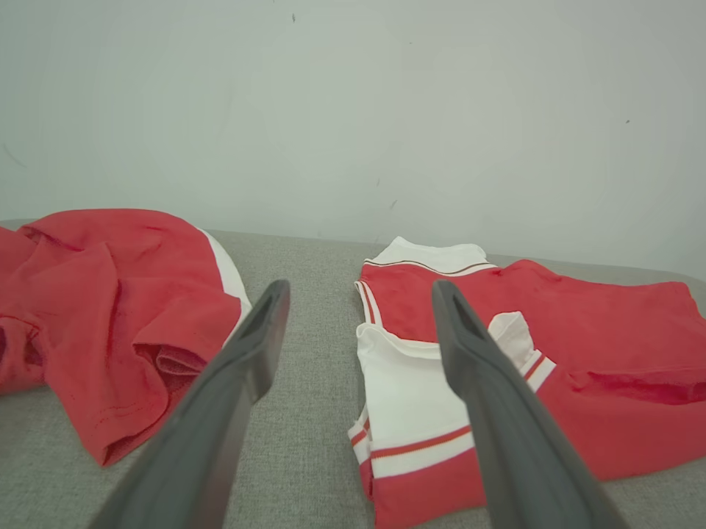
1. Estimate how far from the lens the point at (700, 491) is. Measure in cm.
20.8 cm
2. I'm wondering how far the point at (466, 497) is from the point at (182, 322). Measure in cm.
17.5 cm
3. What's the camera's distance to the point at (495, 231) (cm)?
65.3 cm
4. How far is the point at (466, 497) from me, looking through this camera (cm)?
17.6 cm
5. what's the real distance the point at (65, 123) to the point at (132, 152)
Measure in cm.
9.1 cm
6. The point at (700, 491) from the point at (87, 328), distance (cm)?
38.1 cm
7. Of the point at (87, 328) and the point at (132, 152), which one is farther from the camera?
the point at (132, 152)
8. What's the depth to the point at (65, 123) (cm)?
47.7 cm
